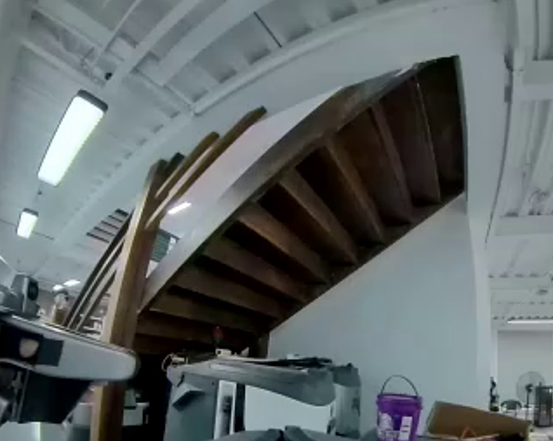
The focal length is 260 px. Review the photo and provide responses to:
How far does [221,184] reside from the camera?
1.912 metres

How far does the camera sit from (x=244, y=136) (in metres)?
1.570

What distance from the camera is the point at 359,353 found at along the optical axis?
176.9cm

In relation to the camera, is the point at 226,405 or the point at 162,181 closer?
the point at 226,405

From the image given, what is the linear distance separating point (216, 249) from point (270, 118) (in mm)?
807

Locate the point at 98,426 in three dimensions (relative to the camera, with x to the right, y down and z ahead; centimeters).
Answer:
(-107.2, 109.4, 103.4)

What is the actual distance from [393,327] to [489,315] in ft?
3.978

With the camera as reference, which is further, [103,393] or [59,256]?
[59,256]

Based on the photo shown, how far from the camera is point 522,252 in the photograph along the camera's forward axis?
251.3 cm

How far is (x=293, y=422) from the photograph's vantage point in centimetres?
69.7

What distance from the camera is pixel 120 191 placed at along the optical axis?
7.807 feet

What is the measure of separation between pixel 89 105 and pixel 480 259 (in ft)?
10.079

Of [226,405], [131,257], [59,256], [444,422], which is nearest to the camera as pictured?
[226,405]

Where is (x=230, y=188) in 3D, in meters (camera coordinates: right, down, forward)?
(-0.241, -0.173, 1.421)

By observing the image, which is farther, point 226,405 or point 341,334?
point 341,334

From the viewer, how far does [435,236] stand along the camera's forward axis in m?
1.928

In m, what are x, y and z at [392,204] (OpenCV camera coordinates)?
(0.840, -0.149, 1.872)

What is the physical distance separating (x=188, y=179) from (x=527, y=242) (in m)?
3.457

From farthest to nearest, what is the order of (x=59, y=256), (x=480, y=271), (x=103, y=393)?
(x=59, y=256) > (x=480, y=271) > (x=103, y=393)

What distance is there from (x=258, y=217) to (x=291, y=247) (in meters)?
0.365

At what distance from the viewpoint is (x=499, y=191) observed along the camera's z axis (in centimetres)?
160.4

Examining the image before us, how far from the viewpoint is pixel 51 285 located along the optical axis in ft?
14.094

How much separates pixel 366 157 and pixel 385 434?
4.597 ft
